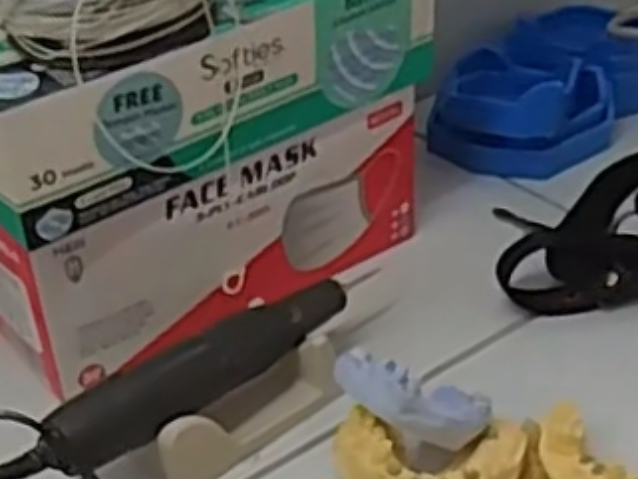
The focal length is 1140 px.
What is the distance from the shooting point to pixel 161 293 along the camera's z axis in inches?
19.23

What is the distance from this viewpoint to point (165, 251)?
0.479 meters

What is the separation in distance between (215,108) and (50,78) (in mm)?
67

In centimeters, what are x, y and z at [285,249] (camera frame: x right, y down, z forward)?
(-1.6, 0.5, 51.8)

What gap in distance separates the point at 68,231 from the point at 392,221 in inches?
7.01

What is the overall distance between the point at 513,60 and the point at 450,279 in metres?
0.168

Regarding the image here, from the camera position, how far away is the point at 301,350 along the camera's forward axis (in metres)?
0.473

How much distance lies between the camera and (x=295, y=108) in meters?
0.485

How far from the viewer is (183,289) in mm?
495

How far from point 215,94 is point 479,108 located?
0.189 metres

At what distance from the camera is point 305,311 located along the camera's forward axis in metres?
0.477

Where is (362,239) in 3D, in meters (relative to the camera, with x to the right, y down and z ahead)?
(0.020, 0.000, 0.545)

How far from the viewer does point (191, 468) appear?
44.3cm

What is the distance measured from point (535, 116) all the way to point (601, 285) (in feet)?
0.336

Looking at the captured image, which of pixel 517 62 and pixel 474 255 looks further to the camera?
pixel 517 62

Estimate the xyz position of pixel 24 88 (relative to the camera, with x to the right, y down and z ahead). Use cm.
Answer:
(-10.9, -5.6, 42.0)

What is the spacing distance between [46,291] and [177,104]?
92 mm

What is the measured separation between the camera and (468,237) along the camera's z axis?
0.568m

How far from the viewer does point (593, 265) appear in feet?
1.700
